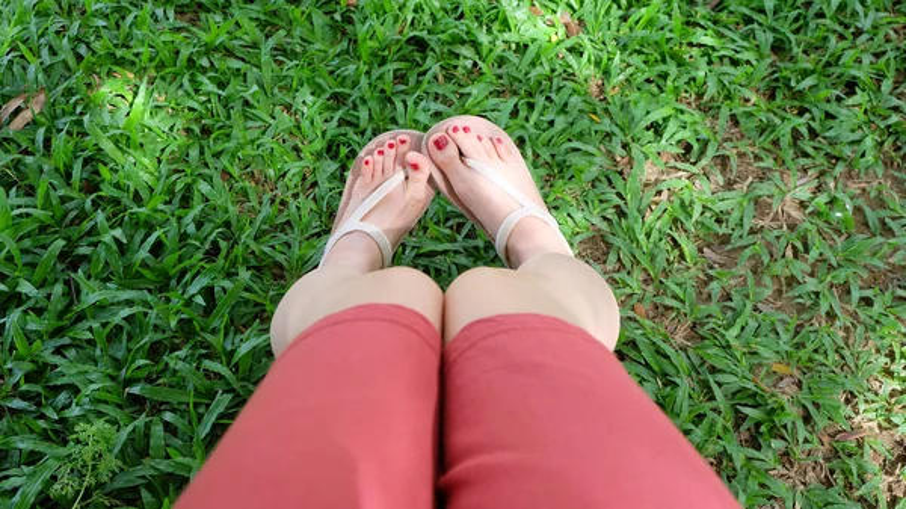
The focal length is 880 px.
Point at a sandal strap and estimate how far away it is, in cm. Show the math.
Position in the image: (517, 213)
Opposite edges: (468, 157), (570, 251)
Size in the image = sqrt((570 - 468)^2 + (251 - 157)^2) = 139 px
Actual size: about 14.1 cm
Distance from the camera = focal length * actual size / size in the image = 880 * 14.1 / 139 = 89.3 cm
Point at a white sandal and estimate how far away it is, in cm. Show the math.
Position in the image: (494, 178)
Opposite edges: (443, 121), (570, 251)
Size in the image = sqrt((570 - 443)^2 + (251 - 121)^2) = 182 px
Actual size: about 18.9 cm
Distance from the camera = focal length * actual size / size in the image = 880 * 18.9 / 182 = 91.4 cm
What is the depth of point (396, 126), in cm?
99.8
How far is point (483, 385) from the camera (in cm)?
59.1
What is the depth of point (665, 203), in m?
0.981
